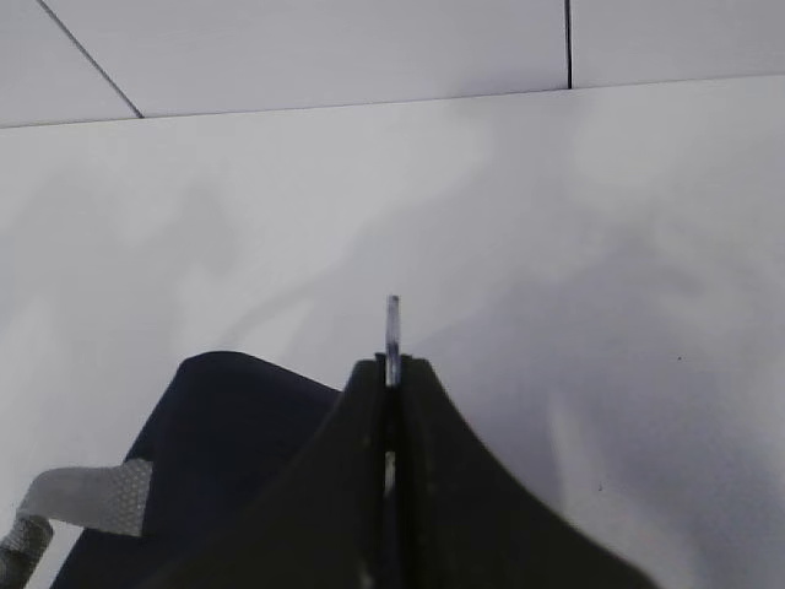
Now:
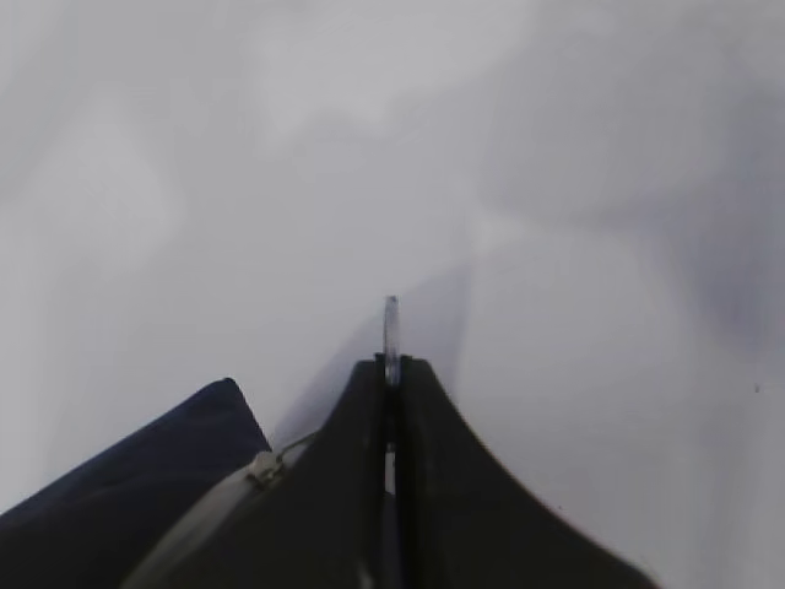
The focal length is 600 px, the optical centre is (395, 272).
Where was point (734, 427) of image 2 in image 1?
[589, 514]
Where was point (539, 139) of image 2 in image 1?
[453, 293]
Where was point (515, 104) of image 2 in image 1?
[437, 267]
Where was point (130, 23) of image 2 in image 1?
[136, 185]
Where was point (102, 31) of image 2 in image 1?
[111, 188]
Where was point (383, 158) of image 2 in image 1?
[336, 301]
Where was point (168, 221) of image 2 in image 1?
[152, 344]
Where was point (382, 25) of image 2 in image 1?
[341, 202]
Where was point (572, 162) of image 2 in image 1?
[477, 311]
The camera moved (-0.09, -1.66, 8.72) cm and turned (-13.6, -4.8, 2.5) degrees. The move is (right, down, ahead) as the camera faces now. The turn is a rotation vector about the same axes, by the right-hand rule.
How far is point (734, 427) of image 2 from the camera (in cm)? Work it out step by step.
Match in image 1: (589, 514)
Lens distortion: small
With the camera's turn undone = (589, 514) rotated by (13.6, 4.8, -2.5) degrees = (639, 356)
Parallax in x = 639 - 734 = -95 px
Pixels from centre = 639 - 395 = 244 px
Depth = (focal length * move right - pixels from centre * move ahead) / parallax = (600 * (-0.09) - 244 * 8.72) / (-95) = (-54 - 2127.68) / (-95) = -2181.68 / (-95) = 23.0 cm
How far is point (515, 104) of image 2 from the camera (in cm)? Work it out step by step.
Match in image 1: (437, 267)
Lens distortion: small
With the camera's turn undone = (437, 267) rotated by (13.6, 4.8, -2.5) degrees = (487, 118)
Parallax in x = 487 - 515 = -28 px
Pixels from centre = 487 - 395 = 92 px
Depth = (focal length * move right - pixels from centre * move ahead) / parallax = (600 * (-0.09) - 92 * 8.72) / (-28) = (-54 - 802.24) / (-28) = -856.24 / (-28) = 30.6 cm
